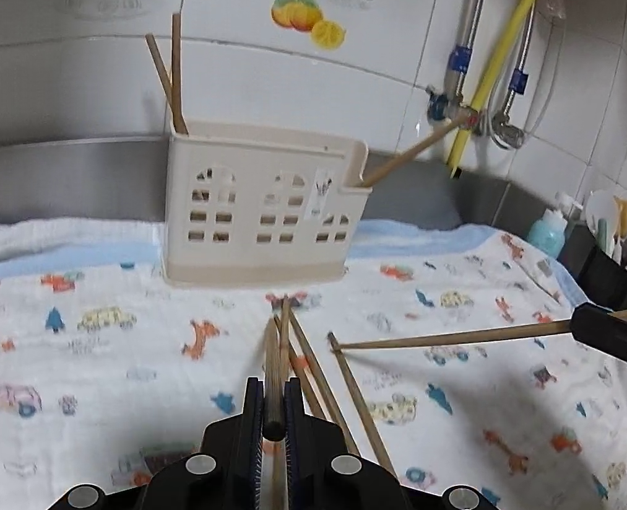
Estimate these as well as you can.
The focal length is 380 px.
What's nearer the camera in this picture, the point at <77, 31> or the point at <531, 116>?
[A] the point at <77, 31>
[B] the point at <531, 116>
A

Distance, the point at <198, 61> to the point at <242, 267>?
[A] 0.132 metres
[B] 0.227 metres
B

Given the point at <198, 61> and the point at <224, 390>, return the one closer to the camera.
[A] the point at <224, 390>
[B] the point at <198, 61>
A

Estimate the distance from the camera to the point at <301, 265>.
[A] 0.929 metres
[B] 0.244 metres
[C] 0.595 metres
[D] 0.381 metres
D

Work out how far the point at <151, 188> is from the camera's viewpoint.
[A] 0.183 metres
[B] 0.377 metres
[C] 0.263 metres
B

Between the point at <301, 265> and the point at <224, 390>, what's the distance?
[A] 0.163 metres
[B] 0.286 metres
A

